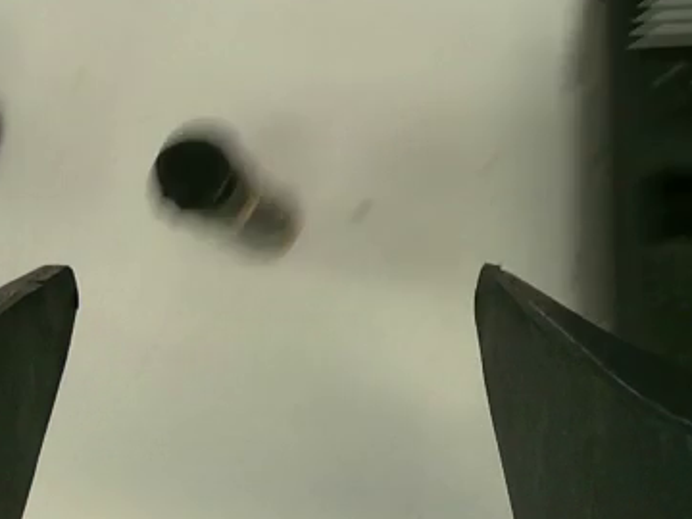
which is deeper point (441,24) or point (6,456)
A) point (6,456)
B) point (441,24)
B
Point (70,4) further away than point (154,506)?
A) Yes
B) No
A
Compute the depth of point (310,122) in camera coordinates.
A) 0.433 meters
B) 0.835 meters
A
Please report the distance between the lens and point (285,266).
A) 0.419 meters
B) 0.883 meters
A
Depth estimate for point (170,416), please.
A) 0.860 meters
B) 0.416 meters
B
